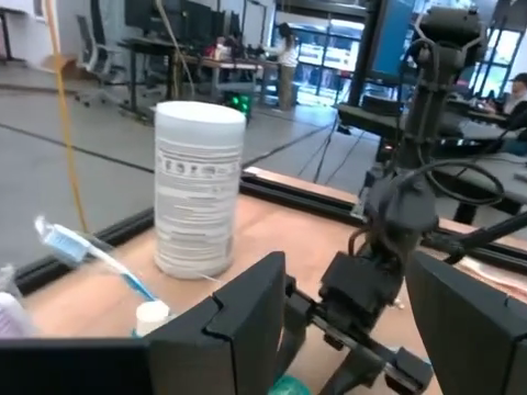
How far would the fingers have to move in a straight line to touch the white container located at column 200, row 127? Give it in inches. Tell me briefly.
Roughly 12.8 in.
